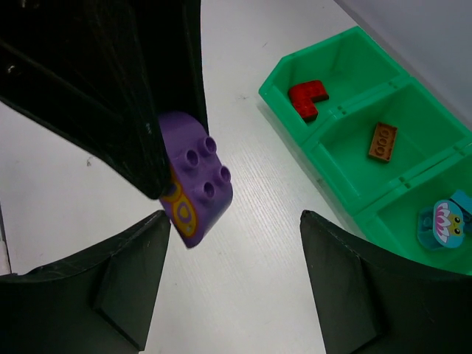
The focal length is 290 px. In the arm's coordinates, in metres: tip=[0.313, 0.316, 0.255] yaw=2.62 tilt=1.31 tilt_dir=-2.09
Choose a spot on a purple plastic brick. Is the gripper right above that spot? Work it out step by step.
Purple plastic brick: at (199, 197)
Going straight down, the gripper lands at: (236, 277)
Offset right in the picture ≈ -0.014 m
Offset up in the picture ≈ 0.001 m
Picture right, in the arm's axes = (cos(yaw), sin(yaw)) = (cos(2.62), sin(2.62)) = (-0.867, 0.498)
Picture up, in the arm's axes = (-sin(yaw), cos(yaw)) = (-0.498, -0.867)
Move = offset right · picture right + offset up · picture up = -0.014 · (-0.867, 0.498) + 0.001 · (-0.498, -0.867) = (0.012, -0.008) m
Target = tip + move = (0.313, 0.316) + (0.012, -0.008) = (0.325, 0.308) m
Distance to move = √(0.012² + (-0.008)²) = 0.014 m
Lined up (within 0.02 m)? 0.014 < 0.02, so yes
